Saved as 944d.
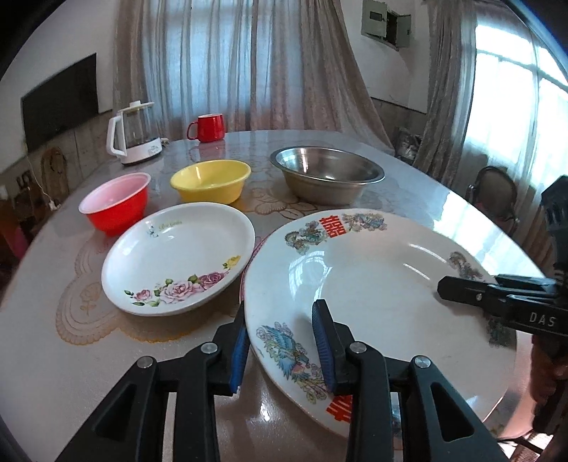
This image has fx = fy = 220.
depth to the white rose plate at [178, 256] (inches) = 8.1
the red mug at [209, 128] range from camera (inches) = 23.2
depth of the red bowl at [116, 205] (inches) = 8.2
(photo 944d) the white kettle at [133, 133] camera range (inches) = 17.4
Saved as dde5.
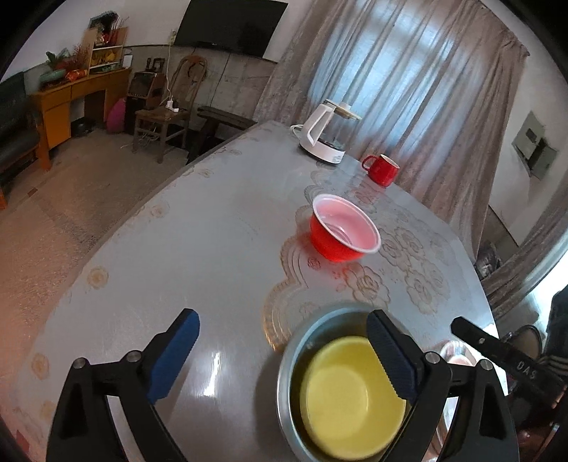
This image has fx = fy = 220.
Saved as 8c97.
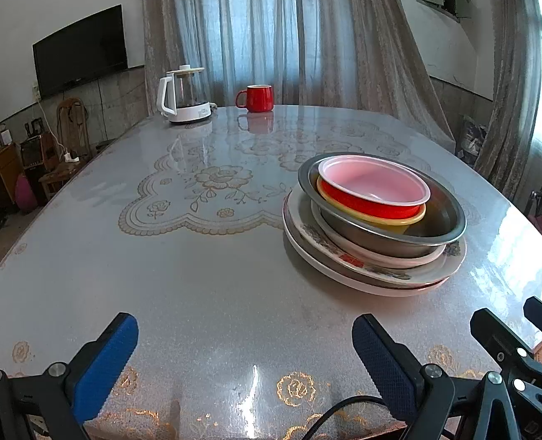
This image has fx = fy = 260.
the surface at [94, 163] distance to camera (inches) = 19.7
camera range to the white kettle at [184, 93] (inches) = 26.4
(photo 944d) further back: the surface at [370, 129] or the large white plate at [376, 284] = surface at [370, 129]
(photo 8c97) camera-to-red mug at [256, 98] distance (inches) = 30.7
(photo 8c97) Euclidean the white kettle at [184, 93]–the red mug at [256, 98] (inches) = 9.2
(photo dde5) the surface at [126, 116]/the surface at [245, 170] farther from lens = surface at [126, 116]
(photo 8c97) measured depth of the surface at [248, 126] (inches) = 25.9
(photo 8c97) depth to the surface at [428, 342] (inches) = 6.9
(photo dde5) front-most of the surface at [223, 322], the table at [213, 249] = surface at [223, 322]
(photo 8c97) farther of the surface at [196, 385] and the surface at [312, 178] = surface at [312, 178]
